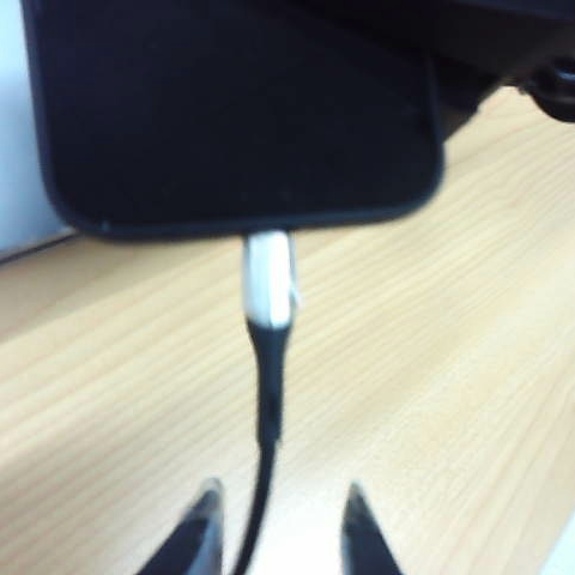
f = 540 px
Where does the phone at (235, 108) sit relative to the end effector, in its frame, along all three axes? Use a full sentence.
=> From the current fingertip position, the phone at (235, 108) is reached by moving 1.1cm to the left, 5.8cm up and 4.9cm forward.
